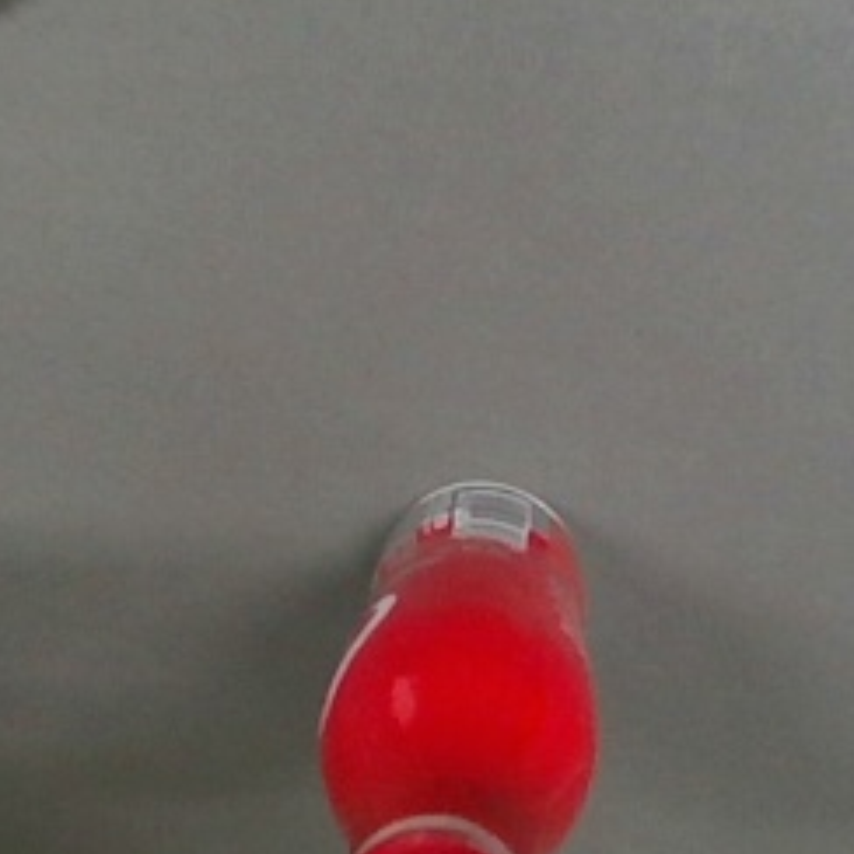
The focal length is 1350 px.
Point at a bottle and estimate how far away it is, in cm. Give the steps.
Pixel: (460, 708)
Edges: (323, 775), (589, 775)
Apparent size = 589 − 323 = 266 px
True size ≈ 4.7 cm
Distance from the camera = focal length × true size / apparent size = 1350 × 4.7 / 266 = 23.9 cm
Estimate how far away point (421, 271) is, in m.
0.340
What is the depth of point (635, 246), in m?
0.338
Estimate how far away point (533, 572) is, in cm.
29.1
